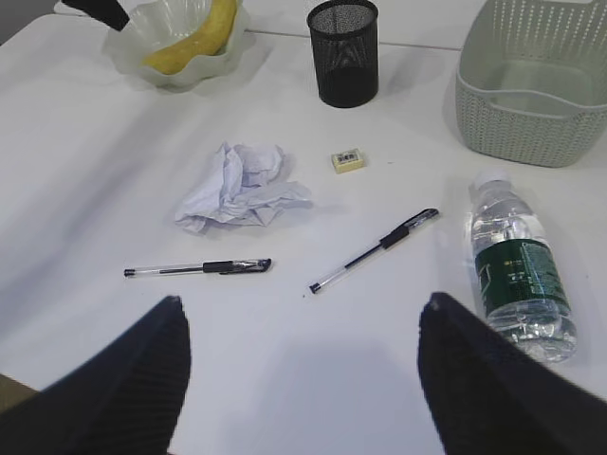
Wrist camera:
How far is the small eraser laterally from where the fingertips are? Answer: 0.060 meters to the right
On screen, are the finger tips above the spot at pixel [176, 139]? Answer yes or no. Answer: no
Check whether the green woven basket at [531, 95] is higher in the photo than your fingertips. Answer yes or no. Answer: yes
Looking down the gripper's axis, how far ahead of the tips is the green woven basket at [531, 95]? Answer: 0.317 meters
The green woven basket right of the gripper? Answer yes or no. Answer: yes
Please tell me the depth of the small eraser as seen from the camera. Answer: 0.526 meters
